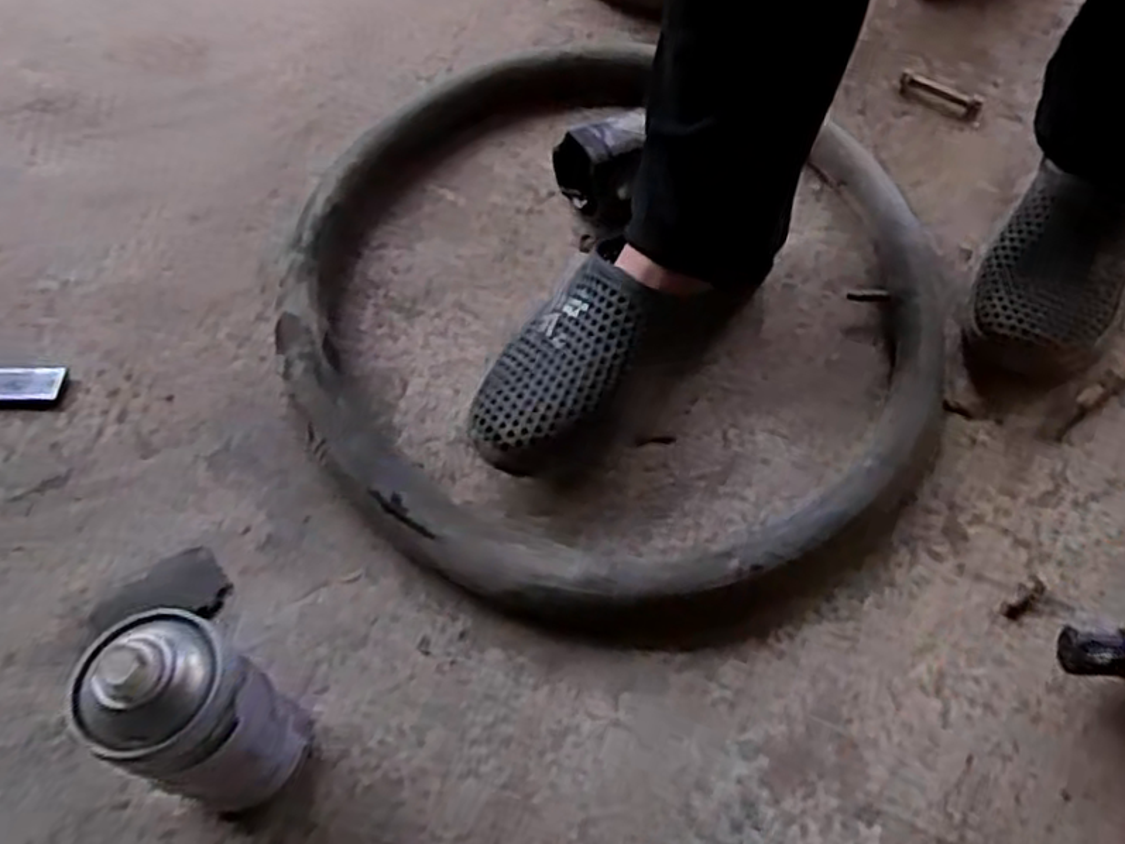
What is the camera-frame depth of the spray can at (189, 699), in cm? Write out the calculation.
Opposite edges: (98, 635), (270, 799)
True size across the view ≈ 11.8 cm
Size in pixels = sqrt((270 - 98)^2 + (799 - 635)^2) = 238 px
Focal length ≈ 950 px
Distance from the camera = focal length * true size / size in pixels = 950 * 11.8 / 238 = 47.1 cm
